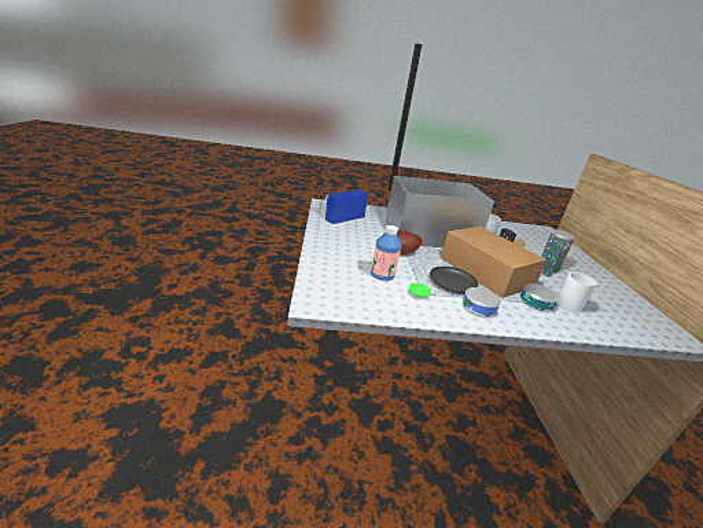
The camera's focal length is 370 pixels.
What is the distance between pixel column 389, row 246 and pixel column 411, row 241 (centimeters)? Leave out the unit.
25

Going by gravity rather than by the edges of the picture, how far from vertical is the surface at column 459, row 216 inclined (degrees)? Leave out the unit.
0

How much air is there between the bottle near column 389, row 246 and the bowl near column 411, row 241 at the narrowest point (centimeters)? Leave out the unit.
8

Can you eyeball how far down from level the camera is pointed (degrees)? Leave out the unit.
28

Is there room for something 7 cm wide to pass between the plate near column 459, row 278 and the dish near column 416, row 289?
No.

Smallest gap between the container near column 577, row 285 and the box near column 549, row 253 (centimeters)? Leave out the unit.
12

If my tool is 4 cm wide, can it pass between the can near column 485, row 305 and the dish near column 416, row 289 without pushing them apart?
Yes.

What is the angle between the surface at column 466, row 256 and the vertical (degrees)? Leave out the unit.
0

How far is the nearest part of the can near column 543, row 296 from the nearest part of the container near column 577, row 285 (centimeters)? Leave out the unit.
2

